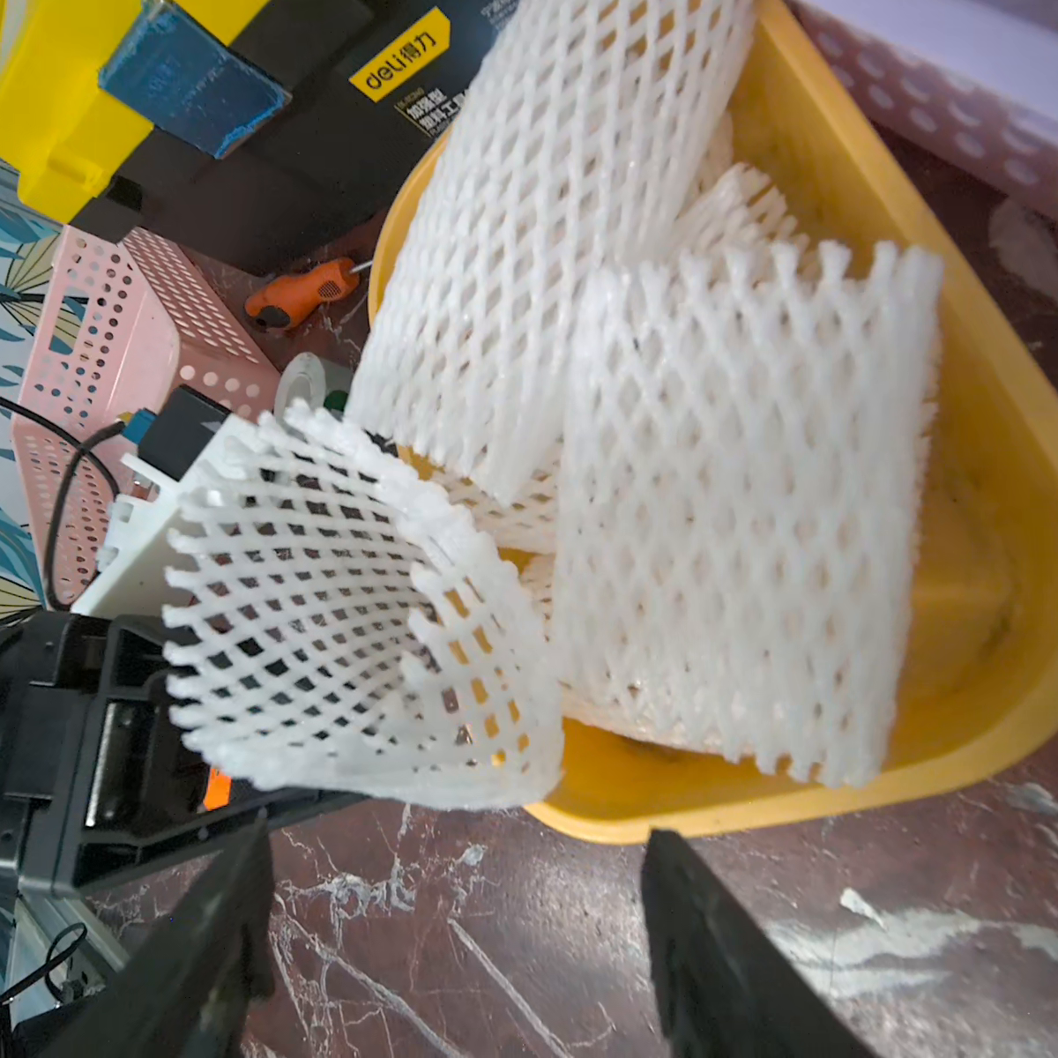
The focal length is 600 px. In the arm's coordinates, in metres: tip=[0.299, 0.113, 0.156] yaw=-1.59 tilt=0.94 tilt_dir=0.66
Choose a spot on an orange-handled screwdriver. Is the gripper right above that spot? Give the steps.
Orange-handled screwdriver: at (292, 295)
Spot straight below the gripper: (674, 779)
Error right in the image ≈ -0.240 m
Error up in the image ≈ 0.245 m
Image right, in the arm's axes = (cos(yaw), sin(yaw)) = (cos(-1.59), sin(-1.59)) = (-0.019, -1.000)
Image up, in the arm's axes = (-sin(yaw), cos(yaw)) = (1.000, -0.019)
Move = error right × image right + error up × image up = -0.240 × (-0.019, -1.000) + 0.245 × (1.000, -0.019) = (0.250, 0.235) m
Target = tip + move = (0.299, 0.113) + (0.250, 0.235) = (0.549, 0.348) m
Distance to move = √(0.250² + 0.235²) = 0.343 m
Lined up (within 0.02 m)? 0.343 ≥ 0.02, so no
